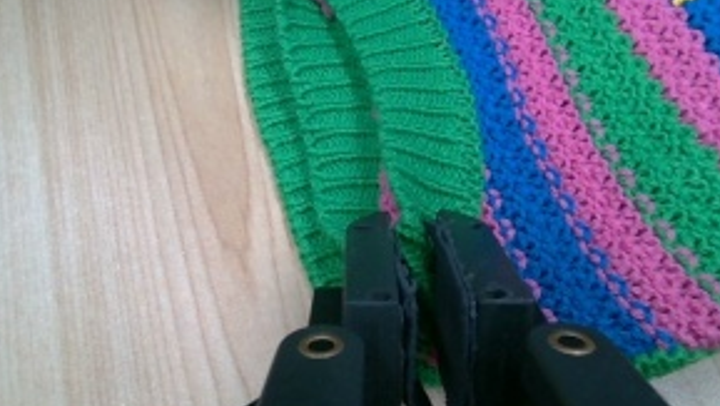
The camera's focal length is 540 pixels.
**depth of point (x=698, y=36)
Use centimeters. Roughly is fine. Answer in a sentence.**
Relative to the camera, point (x=698, y=36) sits at a depth of 12 centimetres.

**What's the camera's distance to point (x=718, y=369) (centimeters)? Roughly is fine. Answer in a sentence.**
Point (x=718, y=369) is at a depth of 11 centimetres.

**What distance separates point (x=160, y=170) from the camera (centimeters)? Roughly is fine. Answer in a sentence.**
Along the camera's viewing axis, point (x=160, y=170) is 13 centimetres out.

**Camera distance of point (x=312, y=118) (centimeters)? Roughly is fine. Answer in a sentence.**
The distance between the lens and point (x=312, y=118) is 12 centimetres.

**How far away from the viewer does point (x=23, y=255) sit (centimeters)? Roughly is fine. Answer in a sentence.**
In camera coordinates, point (x=23, y=255) has a depth of 12 centimetres.

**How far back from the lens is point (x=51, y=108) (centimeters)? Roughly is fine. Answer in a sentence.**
The camera sees point (x=51, y=108) at a depth of 14 centimetres.

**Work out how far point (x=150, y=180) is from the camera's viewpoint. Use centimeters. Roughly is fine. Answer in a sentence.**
Point (x=150, y=180) is at a depth of 13 centimetres.

